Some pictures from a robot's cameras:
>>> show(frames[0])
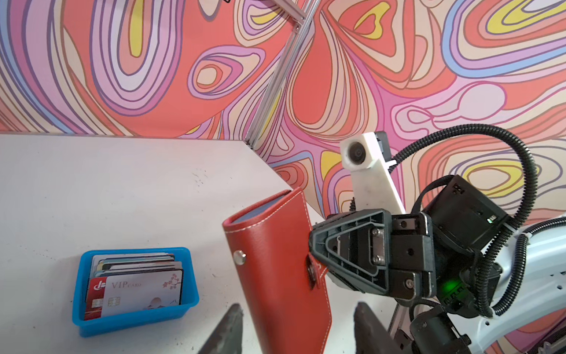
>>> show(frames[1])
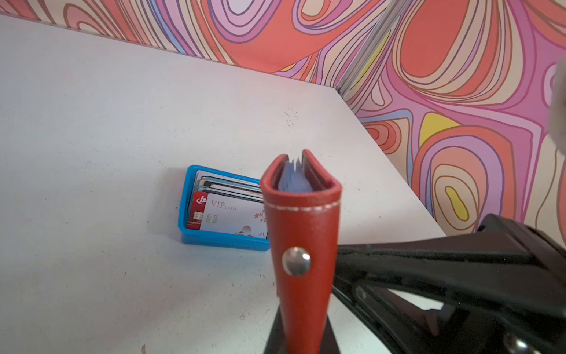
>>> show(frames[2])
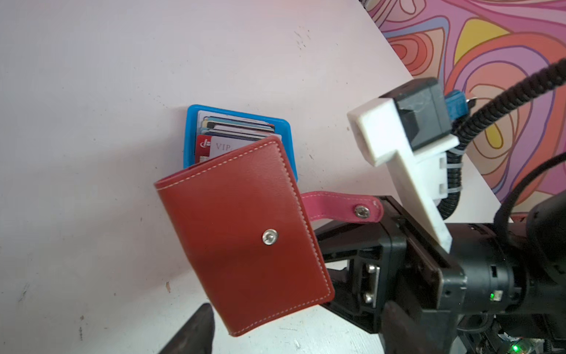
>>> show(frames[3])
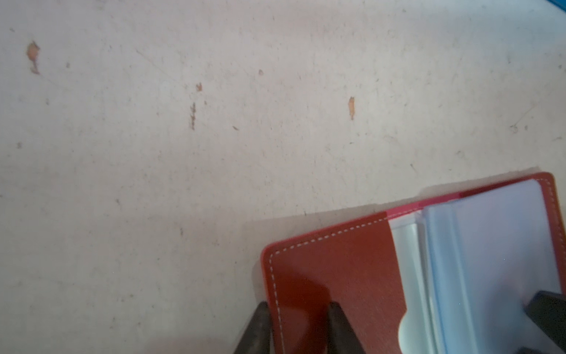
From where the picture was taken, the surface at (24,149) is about 9.2 centimeters away.
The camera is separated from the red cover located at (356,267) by 10.1 centimeters.
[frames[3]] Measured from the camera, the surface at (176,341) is 9.5 centimeters away.
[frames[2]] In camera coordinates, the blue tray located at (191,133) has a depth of 29.0 centimeters.
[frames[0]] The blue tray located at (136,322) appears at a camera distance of 31.5 centimeters.
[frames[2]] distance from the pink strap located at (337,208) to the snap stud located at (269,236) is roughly 5.1 centimeters
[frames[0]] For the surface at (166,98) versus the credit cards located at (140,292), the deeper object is the surface at (166,98).
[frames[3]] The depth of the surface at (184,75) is 10.1 centimeters.
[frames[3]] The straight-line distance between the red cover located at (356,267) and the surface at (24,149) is 12.9 centimeters.
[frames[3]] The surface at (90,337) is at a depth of 9.2 centimeters.
